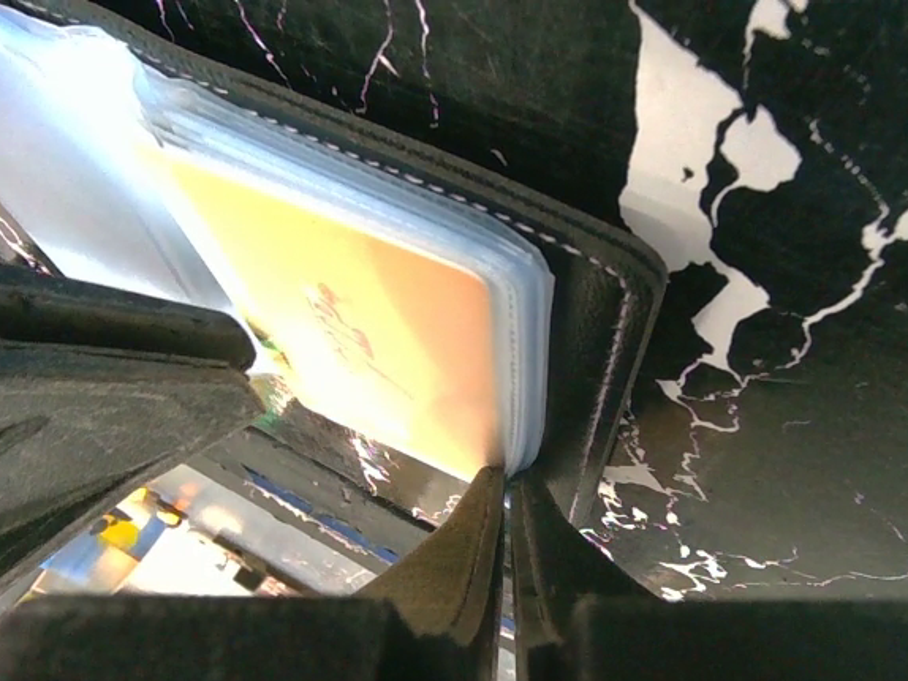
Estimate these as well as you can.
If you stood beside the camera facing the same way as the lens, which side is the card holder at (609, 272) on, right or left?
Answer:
right
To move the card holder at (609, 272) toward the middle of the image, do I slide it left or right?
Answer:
left
